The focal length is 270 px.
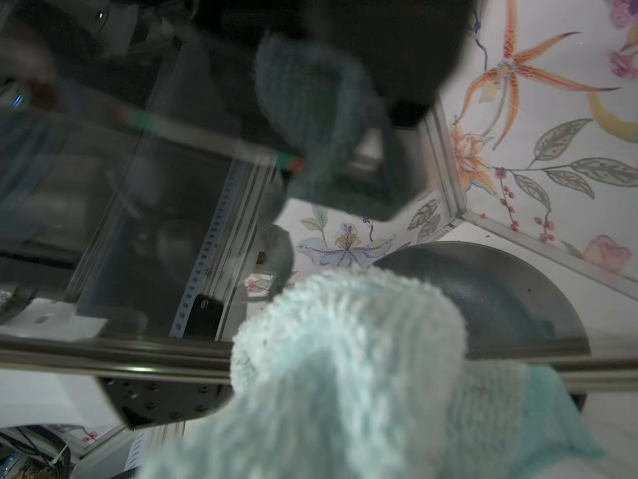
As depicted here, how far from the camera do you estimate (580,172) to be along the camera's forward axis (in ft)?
1.213

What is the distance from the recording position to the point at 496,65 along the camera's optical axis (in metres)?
0.393

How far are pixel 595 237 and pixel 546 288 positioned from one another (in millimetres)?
167

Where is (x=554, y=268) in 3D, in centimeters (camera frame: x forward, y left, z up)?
(42.1, -36.6, -4.0)

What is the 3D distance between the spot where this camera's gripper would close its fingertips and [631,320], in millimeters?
446

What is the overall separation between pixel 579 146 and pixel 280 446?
1.614 feet

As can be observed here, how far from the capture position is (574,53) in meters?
0.306

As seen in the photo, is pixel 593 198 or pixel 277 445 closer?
pixel 277 445

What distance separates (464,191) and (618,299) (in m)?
0.314

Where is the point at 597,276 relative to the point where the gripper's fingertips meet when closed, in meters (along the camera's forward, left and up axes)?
(0.298, -0.405, -0.003)

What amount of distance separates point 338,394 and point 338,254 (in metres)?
0.575

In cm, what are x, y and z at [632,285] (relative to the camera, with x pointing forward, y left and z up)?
(36.8, -42.2, -5.8)

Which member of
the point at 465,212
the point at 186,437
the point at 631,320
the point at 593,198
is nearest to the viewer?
the point at 186,437

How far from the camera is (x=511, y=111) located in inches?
16.16

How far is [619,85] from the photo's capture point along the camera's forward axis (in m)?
0.288

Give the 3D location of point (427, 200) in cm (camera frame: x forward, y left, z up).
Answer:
(63.3, -25.7, 8.8)

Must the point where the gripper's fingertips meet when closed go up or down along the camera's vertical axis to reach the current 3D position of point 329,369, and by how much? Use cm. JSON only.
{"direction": "up", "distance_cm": 2.3}

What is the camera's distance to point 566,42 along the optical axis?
30.7 cm

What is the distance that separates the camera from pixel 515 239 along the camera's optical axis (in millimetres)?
513

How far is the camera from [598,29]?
0.278m

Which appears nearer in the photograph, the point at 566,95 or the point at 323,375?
the point at 323,375

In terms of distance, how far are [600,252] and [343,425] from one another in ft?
1.789

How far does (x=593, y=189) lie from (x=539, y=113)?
0.122m

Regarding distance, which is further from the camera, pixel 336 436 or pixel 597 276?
pixel 597 276

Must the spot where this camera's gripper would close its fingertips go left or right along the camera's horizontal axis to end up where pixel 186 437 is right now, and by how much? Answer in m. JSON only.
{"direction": "left", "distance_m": 0.020}

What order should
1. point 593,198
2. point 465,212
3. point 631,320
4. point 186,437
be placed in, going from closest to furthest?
point 186,437 → point 631,320 → point 593,198 → point 465,212

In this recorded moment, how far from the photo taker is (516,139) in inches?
16.86
